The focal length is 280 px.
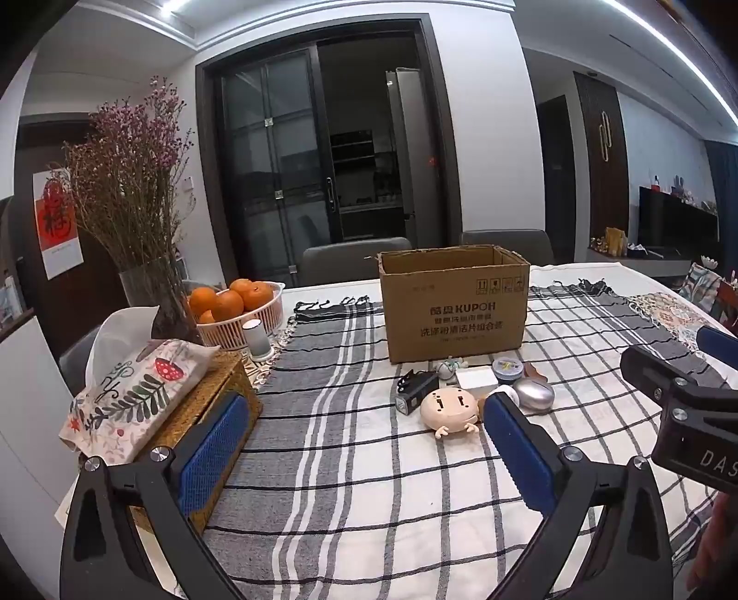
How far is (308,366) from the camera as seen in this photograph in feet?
1.583

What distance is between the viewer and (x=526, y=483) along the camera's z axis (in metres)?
0.066

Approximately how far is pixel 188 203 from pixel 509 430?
6.849 feet

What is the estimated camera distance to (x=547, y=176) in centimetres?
277.6

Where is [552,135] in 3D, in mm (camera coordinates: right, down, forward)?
(2251, -2152, 2344)

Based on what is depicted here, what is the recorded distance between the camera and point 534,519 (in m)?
0.182

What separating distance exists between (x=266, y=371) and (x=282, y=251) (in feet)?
4.846

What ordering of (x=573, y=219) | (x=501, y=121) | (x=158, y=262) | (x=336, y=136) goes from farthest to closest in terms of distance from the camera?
1. (x=336, y=136)
2. (x=573, y=219)
3. (x=501, y=121)
4. (x=158, y=262)

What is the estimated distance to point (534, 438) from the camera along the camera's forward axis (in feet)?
0.238

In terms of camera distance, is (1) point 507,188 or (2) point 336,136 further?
(2) point 336,136

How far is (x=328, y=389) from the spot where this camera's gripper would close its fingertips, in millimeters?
306

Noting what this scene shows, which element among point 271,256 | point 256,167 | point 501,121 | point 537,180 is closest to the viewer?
point 501,121

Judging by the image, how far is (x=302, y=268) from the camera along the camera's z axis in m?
0.900

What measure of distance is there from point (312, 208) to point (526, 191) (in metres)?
1.367

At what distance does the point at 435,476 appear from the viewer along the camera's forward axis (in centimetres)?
26.0

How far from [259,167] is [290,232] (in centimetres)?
49.7

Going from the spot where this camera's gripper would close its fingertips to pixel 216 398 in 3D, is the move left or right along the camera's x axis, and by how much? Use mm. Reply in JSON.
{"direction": "left", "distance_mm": 172}

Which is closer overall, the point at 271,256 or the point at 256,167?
the point at 256,167

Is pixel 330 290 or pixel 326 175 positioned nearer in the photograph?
pixel 330 290

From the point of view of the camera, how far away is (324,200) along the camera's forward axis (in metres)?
1.651

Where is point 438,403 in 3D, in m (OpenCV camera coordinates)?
(0.086, 0.106, 0.317)

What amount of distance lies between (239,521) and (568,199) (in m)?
3.657

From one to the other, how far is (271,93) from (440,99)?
1054 mm

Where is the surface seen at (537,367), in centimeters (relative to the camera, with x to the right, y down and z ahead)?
(27.3, 8.5, 38.7)

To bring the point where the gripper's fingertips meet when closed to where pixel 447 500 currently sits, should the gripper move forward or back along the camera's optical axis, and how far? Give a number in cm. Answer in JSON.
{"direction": "forward", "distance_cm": 9.9}

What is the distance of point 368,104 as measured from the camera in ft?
9.700

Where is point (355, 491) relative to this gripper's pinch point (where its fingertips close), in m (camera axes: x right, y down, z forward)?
(-0.011, 0.152, 0.126)
